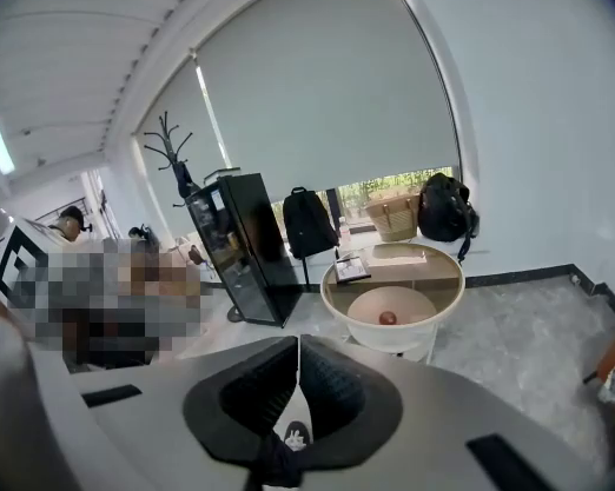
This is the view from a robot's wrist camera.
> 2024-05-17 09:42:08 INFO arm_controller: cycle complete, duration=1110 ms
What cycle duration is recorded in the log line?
1110 ms
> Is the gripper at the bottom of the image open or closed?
Open
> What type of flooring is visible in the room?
Grey, marble-patterned flooring
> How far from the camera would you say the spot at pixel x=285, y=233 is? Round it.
61 inches
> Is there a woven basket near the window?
Yes
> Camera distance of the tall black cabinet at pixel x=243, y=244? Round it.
42 inches
